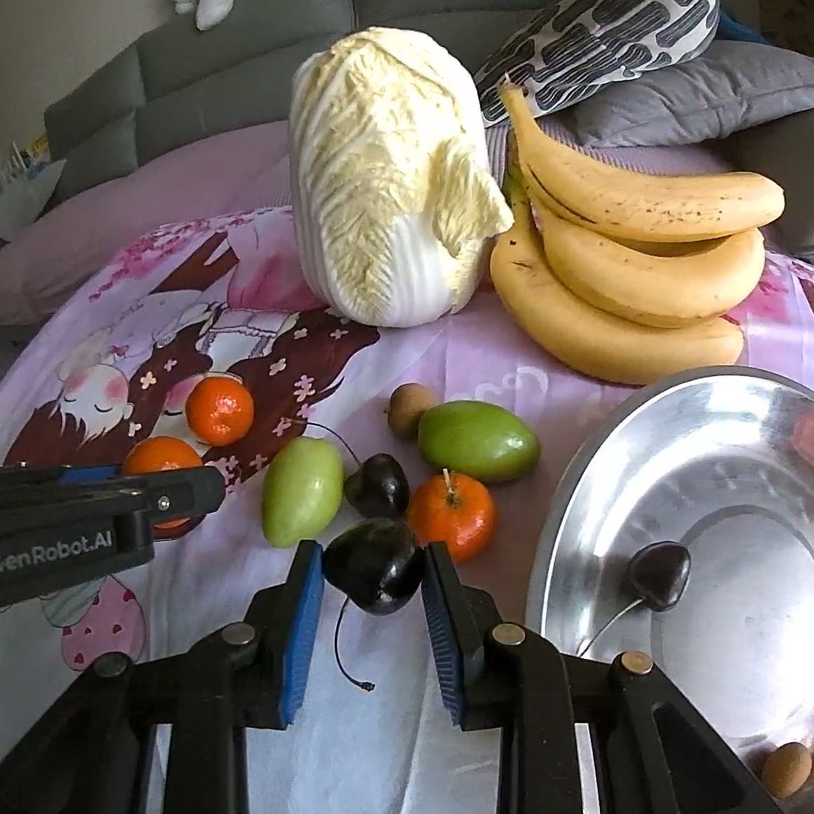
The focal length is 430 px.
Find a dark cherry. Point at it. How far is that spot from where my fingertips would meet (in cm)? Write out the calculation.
Where the fingertips would meet: pixel (370, 556), depth ≈ 12.9 cm
Dark cherry: pixel (377, 563), depth ≈ 11.4 cm
Ahead = object depth - fingertip depth = 11.4 - 12.9 = -1.5 cm
Right of the fingertips ≈ 0.2 cm
Down from the fingertips ≈ -0.2 cm
Straight-line distance = sqrt(ahead^2 + right^2 + down^2) = sqrt((-1.5)^2 + 0.2^2 + (-0.2)^2) = 1.5 cm
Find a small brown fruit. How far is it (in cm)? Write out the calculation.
Location: (412, 398)
Opposite edges: (393, 432), (422, 385)
Span in the image = sqrt((422 - 393)^2 + (432 - 385)^2) = 55 px
Real span ≈ 2.8 cm
Distance from the camera = focal length * real span / span in the image = 430 * 2.8 / 55 = 21.9 cm
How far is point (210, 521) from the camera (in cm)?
22.0
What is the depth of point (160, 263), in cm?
41.6
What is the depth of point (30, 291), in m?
0.844
